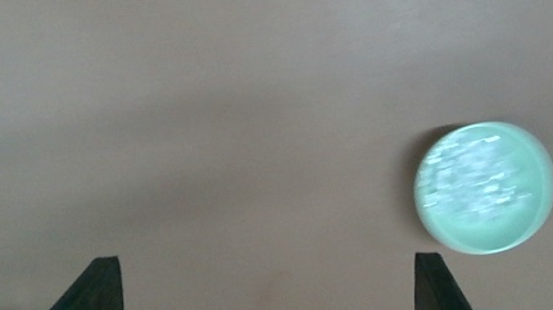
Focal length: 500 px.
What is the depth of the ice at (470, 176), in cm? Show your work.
Physical span ≈ 9.5 cm
Endpoints: (431, 174), (517, 180)
Apparent span = √((517 − 431)² + (180 − 174)²) = 86 px
Distance from the camera = focal length × physical span ÷ apparent span = 500 × 9.5 ÷ 86 = 55.2 cm
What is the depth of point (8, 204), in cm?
54.9
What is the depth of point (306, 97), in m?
0.547
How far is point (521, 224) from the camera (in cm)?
51.4
